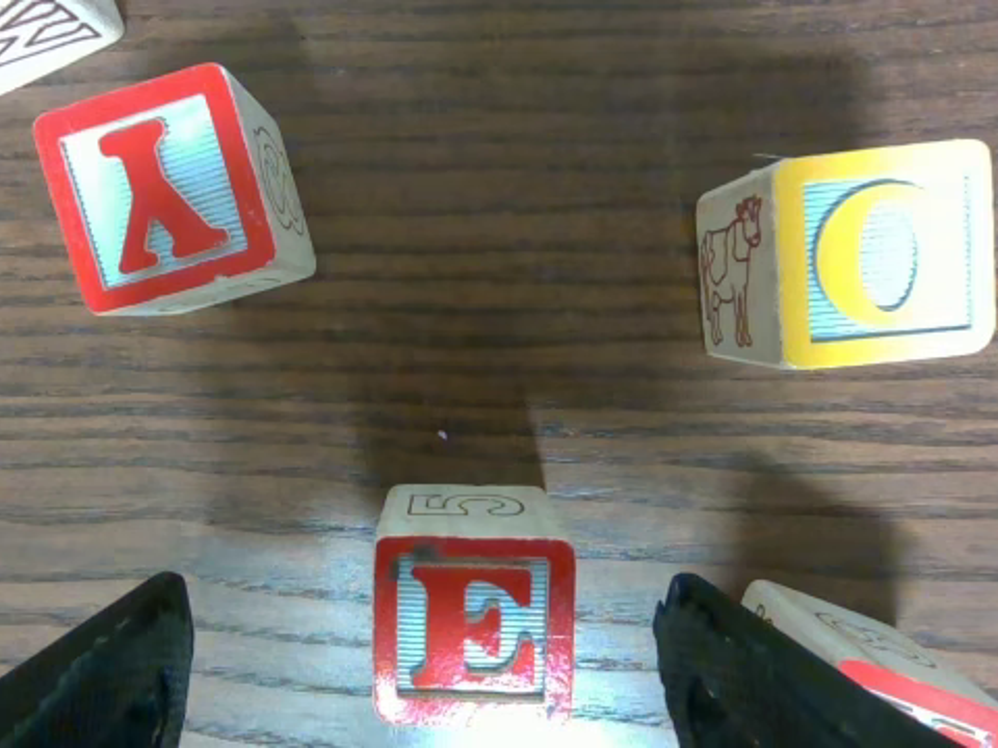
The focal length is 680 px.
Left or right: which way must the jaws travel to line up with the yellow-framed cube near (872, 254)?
right
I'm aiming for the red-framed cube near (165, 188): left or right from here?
left
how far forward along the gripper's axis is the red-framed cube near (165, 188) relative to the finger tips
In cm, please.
2.7
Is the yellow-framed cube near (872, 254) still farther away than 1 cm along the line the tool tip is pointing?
yes
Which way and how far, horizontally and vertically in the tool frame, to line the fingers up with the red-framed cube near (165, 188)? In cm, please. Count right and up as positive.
-3.5, 5.4
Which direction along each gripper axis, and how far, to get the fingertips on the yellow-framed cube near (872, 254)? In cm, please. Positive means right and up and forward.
6.4, 4.6, 2.0
